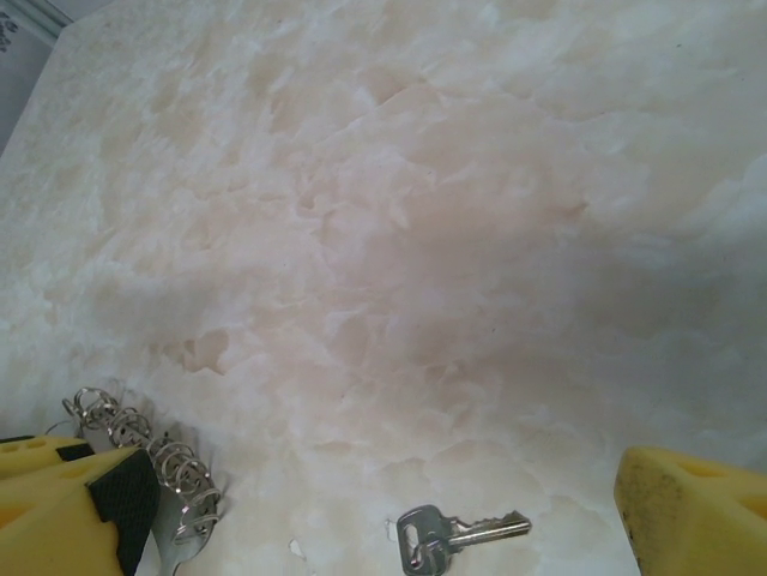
the key at [456, 532] left/right of gripper: right
